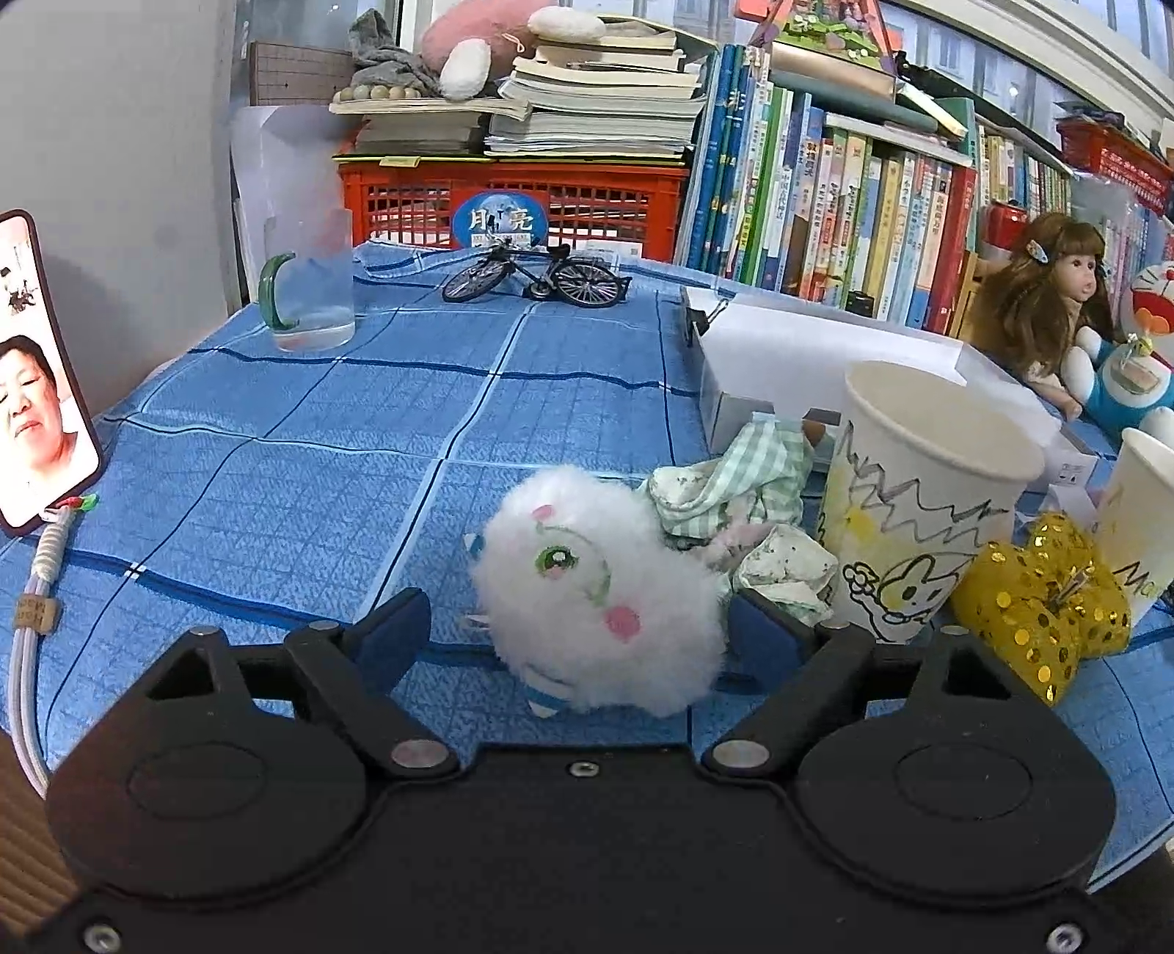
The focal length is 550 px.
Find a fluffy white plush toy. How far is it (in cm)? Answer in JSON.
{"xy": [596, 614], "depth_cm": 14.0}
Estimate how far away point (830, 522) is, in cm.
16.7
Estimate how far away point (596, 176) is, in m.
0.501
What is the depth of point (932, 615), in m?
0.158
